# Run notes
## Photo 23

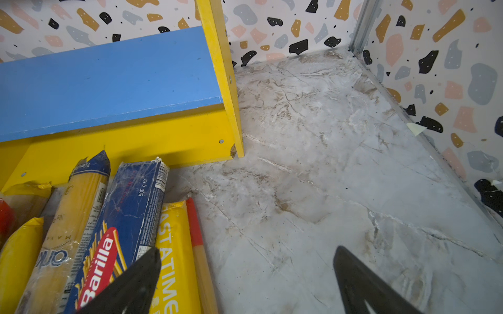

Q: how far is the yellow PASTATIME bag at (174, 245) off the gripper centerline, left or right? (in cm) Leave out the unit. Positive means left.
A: 9.2
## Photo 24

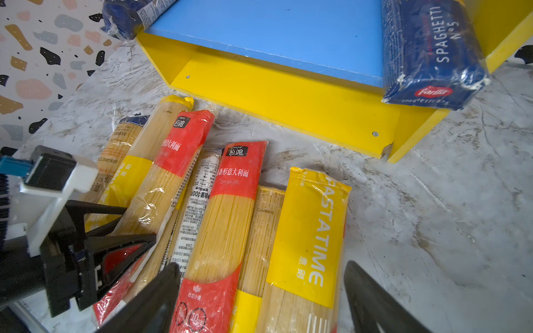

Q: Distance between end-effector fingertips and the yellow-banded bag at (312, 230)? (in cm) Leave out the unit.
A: 15.3
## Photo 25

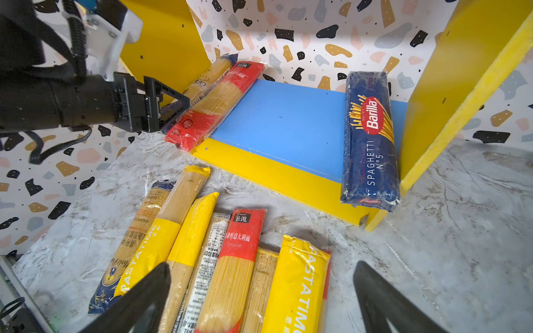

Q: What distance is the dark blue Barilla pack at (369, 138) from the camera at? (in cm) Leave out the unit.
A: 27.2
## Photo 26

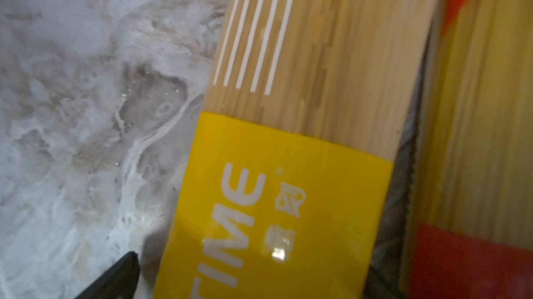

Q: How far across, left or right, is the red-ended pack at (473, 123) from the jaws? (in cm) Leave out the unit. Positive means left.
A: -8.5
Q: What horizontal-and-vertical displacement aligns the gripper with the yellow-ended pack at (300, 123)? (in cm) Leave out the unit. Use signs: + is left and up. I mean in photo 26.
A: (-2.2, 6.2)
